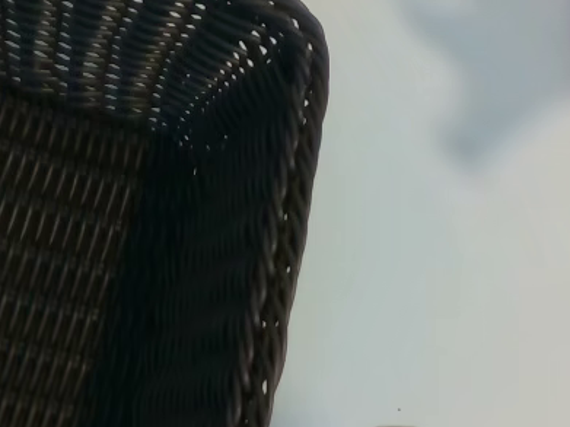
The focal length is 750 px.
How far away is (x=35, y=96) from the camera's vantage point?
0.318 meters

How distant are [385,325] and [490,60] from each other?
15.2 centimetres

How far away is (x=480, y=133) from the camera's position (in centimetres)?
38.5

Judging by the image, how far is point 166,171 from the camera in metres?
0.331

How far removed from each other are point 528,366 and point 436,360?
0.164 ft

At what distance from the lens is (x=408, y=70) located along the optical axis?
378 mm

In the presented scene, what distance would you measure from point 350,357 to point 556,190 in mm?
145

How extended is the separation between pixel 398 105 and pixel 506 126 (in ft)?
0.200

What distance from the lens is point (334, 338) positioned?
335 millimetres

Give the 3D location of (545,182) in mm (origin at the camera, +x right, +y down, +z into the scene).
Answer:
(132, -15, 394)

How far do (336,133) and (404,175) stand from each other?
3.9 centimetres

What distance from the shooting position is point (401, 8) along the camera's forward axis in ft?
1.263

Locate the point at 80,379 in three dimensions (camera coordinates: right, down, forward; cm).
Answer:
(-8.2, 6.7, 30.0)

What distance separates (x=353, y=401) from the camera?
333mm

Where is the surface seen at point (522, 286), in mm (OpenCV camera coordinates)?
(116, 36, 376)

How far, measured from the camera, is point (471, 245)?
370mm

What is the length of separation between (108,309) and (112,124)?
0.081 m

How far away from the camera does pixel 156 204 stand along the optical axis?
0.327 metres
